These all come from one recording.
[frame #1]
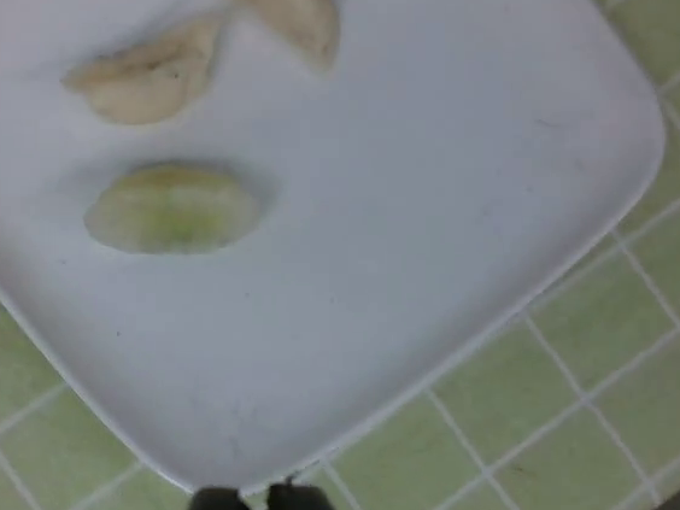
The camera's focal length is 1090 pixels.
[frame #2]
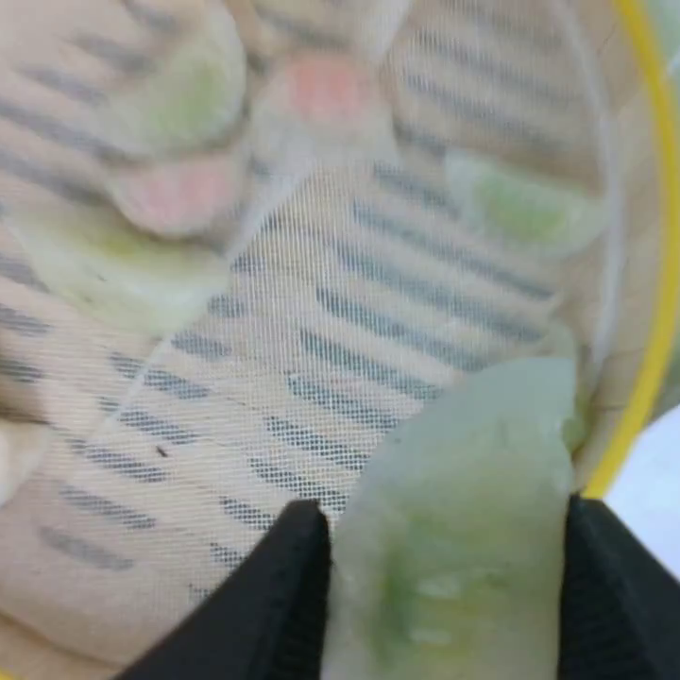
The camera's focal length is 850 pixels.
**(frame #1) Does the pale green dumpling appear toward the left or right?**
left

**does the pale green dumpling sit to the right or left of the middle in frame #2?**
left

